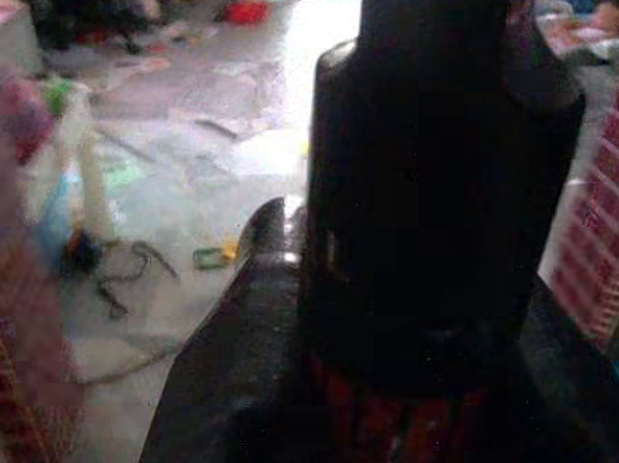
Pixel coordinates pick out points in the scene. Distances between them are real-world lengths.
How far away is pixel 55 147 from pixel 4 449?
470mm

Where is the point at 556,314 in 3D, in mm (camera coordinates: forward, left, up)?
(71, -31, -10)

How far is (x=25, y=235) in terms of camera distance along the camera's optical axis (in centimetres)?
76.6

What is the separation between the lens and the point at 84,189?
4.147 ft

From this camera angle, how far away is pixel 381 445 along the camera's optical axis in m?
0.063

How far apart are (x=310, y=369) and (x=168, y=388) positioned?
0.017 meters

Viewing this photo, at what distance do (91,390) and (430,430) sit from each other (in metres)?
1.091

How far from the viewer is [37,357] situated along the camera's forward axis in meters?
0.802

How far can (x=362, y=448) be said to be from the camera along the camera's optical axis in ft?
0.210

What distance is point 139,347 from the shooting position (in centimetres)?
112.5

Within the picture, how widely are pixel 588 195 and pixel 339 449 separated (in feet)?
2.996

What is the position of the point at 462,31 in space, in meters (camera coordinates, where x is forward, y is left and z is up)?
(0.056, -0.015, 0.020)

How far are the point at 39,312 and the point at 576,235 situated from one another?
2.681 ft

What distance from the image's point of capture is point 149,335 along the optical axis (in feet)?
3.771

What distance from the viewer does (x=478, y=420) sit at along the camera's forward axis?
63mm

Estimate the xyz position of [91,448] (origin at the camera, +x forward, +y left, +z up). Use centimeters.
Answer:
(95.3, 35.2, -35.0)

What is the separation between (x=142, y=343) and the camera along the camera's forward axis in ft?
3.714
